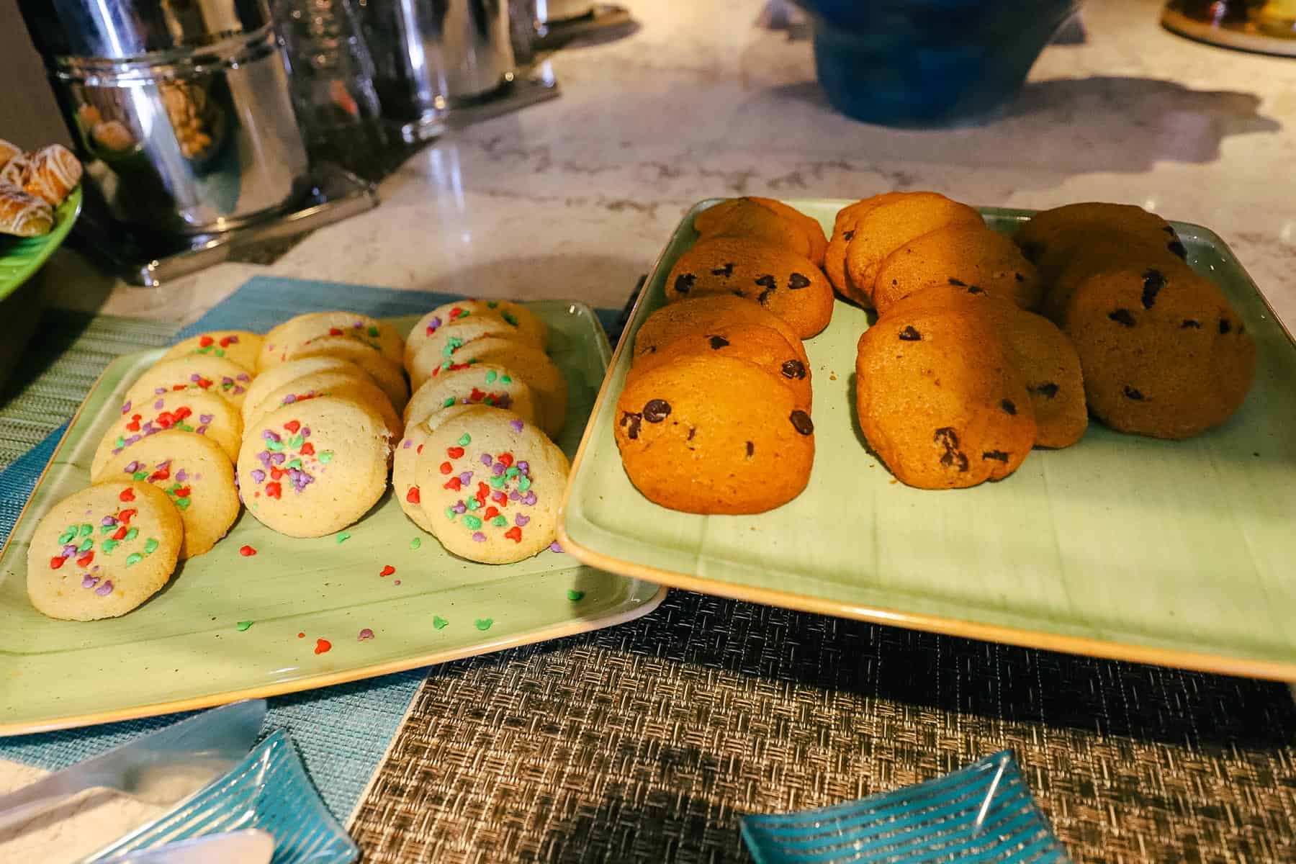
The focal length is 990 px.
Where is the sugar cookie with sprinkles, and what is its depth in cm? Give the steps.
Location: (492, 486)
Opposite edges: (459, 413), (525, 557)
Size in the image = √((525 - 459)² + (557 - 413)²) = 158 px
Actual size ≈ 6.5 cm
Depth = focal length × actual size / size in the image = 990 × 6.5 / 158 = 40.7 cm
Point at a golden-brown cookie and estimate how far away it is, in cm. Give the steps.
Location: (713, 435)
Opposite edges: (617, 417), (811, 456)
Size in the image = √((811 - 617)² + (456 - 417)²) = 198 px
Actual size ≈ 6.8 cm
Depth = focal length × actual size / size in the image = 990 × 6.8 / 198 = 34.0 cm
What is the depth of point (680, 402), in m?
0.343
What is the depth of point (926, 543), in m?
0.322
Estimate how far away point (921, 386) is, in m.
0.353
